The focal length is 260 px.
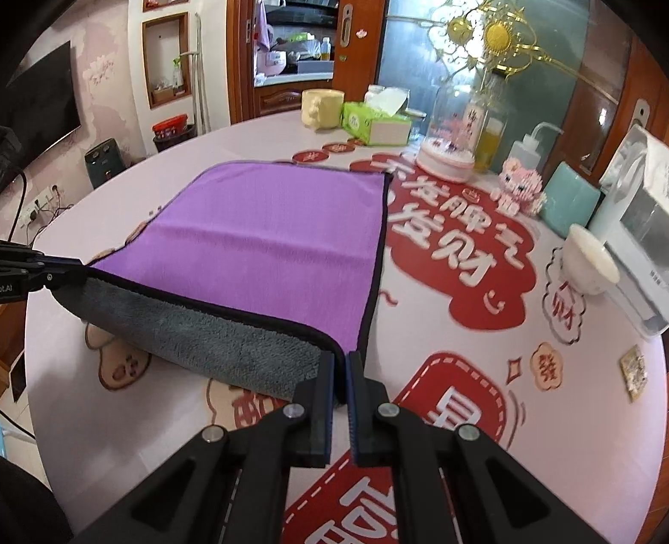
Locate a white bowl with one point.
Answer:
(588, 266)

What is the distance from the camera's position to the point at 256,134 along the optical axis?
1.620 ft

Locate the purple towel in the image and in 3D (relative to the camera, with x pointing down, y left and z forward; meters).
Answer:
(269, 236), at (-0.038, 0.067, 0.266)

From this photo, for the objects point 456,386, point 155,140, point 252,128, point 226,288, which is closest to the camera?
point 456,386

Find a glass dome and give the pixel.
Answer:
(451, 137)

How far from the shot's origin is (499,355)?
196 mm

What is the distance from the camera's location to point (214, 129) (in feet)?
4.497

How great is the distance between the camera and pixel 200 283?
0.219 meters

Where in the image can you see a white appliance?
[650, 236]

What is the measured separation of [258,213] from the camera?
0.291 metres

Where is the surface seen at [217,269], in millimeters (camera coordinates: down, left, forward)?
(-4, 112, 233)

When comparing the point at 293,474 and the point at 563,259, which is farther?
the point at 563,259

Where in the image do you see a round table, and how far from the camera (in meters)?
(423, 295), 0.235 meters

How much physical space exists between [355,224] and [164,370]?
239 mm

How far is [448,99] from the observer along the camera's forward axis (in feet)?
1.119

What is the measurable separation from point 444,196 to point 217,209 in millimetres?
322

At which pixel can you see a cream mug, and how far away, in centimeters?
[323,108], 46.9 centimeters

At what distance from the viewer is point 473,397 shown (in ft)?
0.558

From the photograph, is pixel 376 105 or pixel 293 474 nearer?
pixel 293 474

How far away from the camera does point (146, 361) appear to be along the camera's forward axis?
0.554ft

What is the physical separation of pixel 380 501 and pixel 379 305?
159 millimetres

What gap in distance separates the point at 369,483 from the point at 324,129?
1.992 ft

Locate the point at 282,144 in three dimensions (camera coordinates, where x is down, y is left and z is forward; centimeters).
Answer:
(-24.5, 9.8, 45.3)
